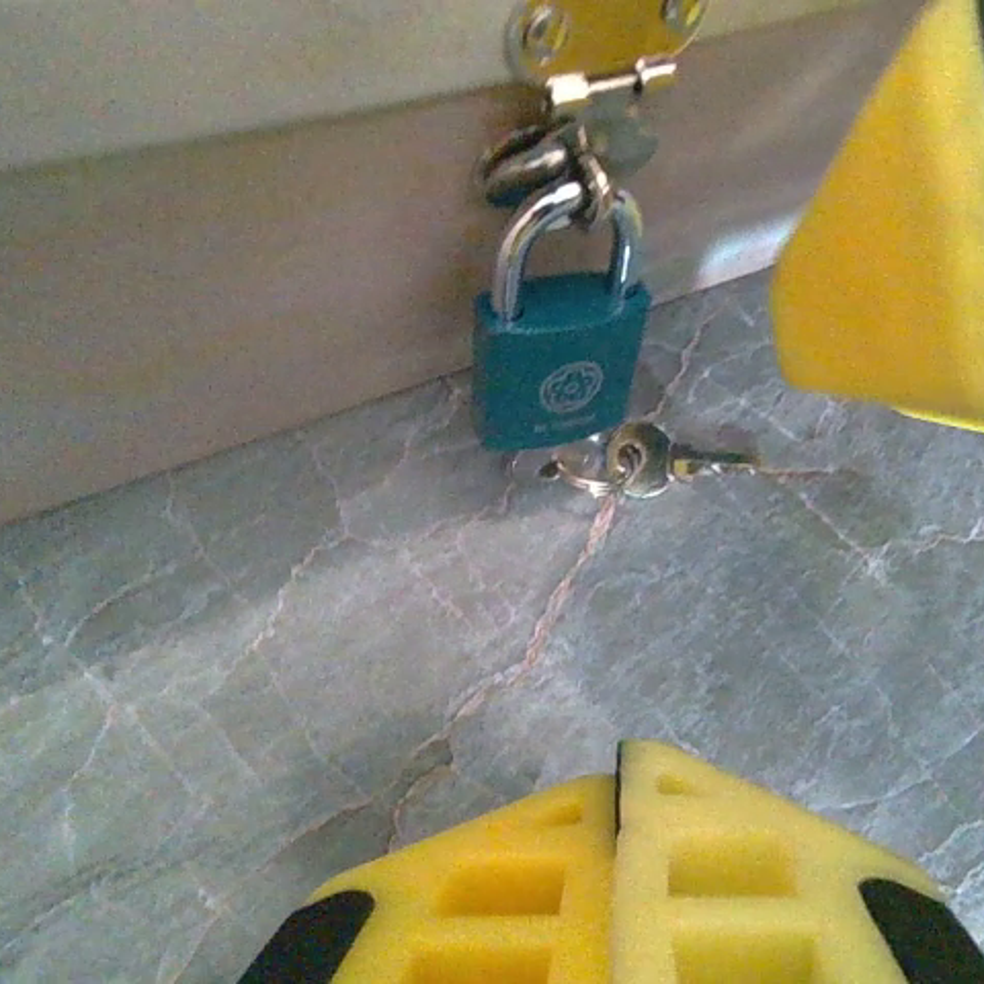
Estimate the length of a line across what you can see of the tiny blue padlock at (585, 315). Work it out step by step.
Physical span ≈ 2.4 cm
Edges: (476, 315), (646, 315)
Apparent span = 646 − 476 = 170 px
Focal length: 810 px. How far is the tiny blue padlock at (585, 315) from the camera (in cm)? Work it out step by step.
Depth = focal length × physical span ÷ apparent span = 810 × 2.4 ÷ 170 = 11.4 cm
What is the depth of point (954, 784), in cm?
14.1
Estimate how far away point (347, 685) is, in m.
0.124
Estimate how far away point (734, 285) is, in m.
0.167
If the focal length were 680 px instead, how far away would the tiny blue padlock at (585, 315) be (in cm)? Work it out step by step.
Depth = focal length × physical span ÷ apparent span = 680 × 2.4 ÷ 170 = 9.6 cm
